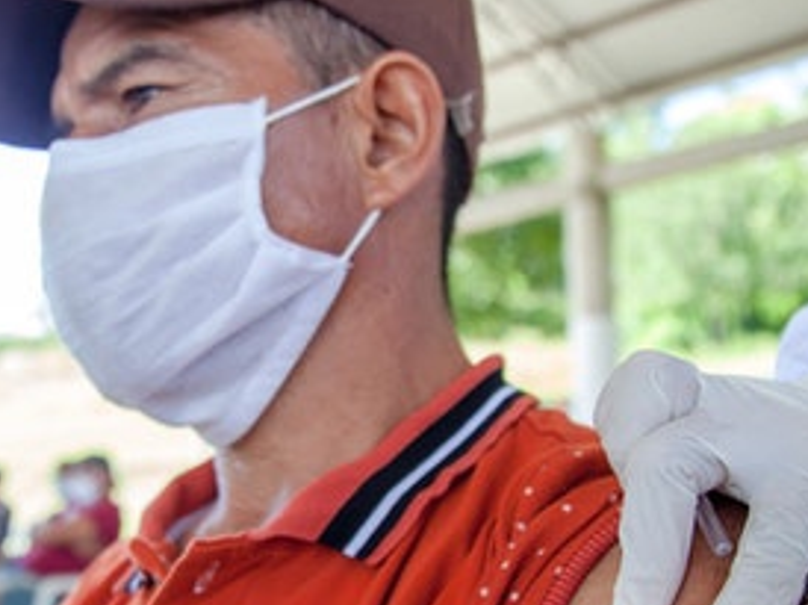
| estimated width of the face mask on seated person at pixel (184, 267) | 14.9 cm |
